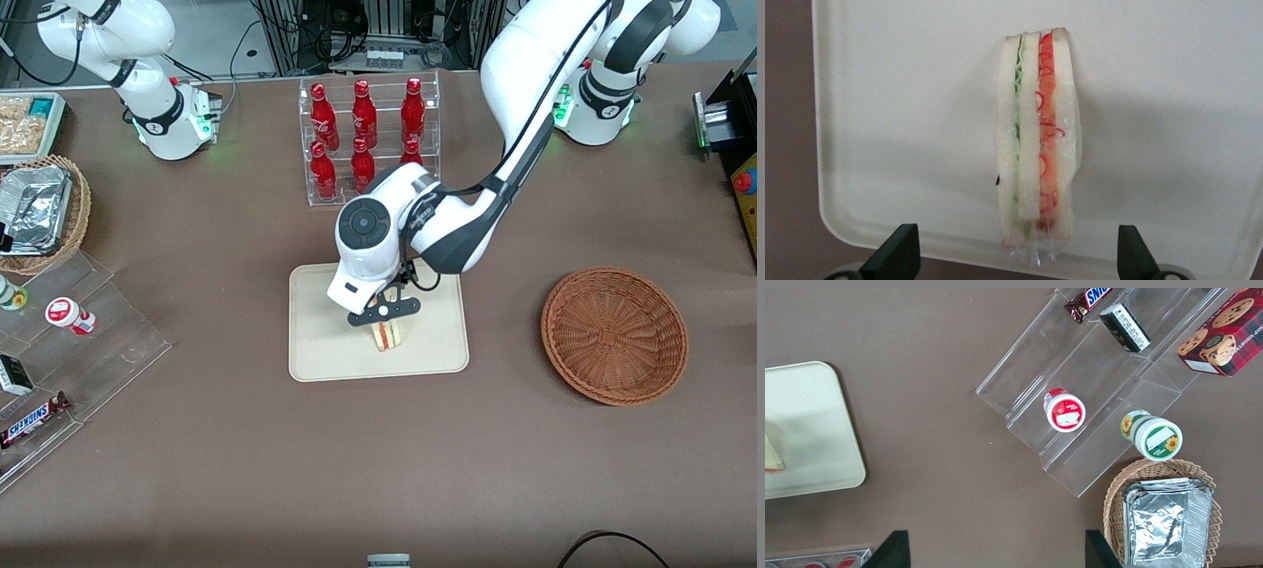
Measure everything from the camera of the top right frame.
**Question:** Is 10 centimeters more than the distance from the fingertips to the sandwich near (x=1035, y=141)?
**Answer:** Yes.

